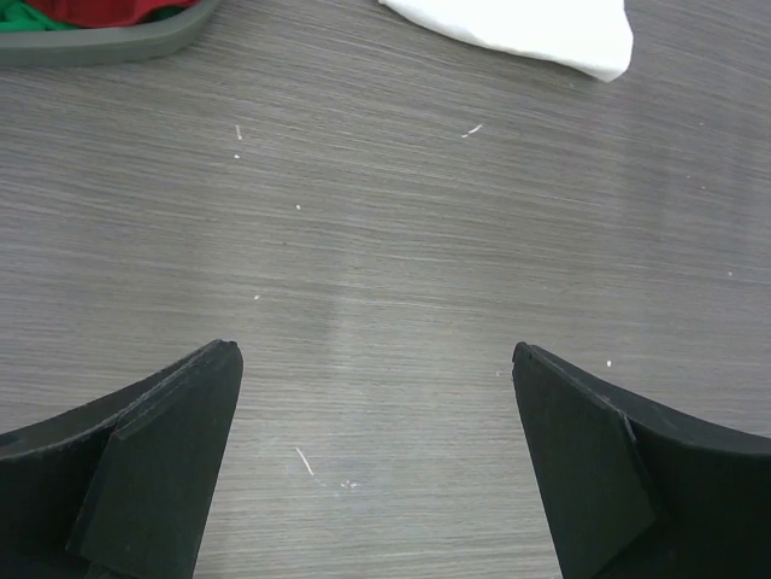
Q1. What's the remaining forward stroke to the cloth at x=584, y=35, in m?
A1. 0.325 meters

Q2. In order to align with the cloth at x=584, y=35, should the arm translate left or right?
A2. right

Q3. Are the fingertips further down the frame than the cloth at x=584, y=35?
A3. yes

